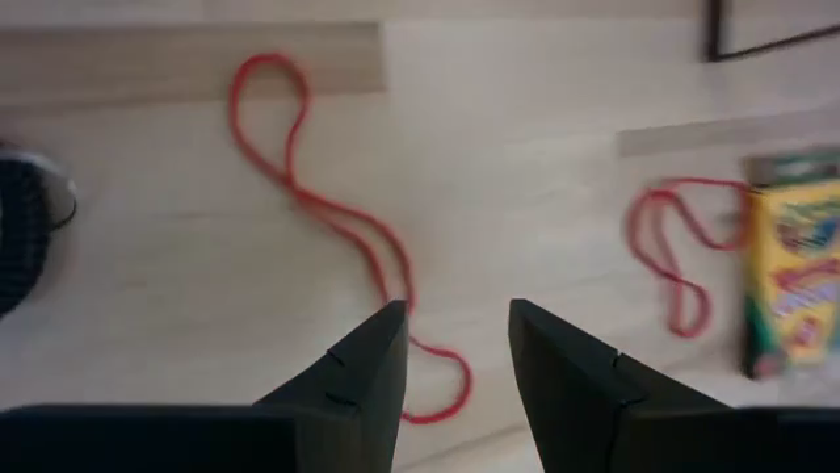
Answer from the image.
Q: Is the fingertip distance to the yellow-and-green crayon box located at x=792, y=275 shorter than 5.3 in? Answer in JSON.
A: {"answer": false}
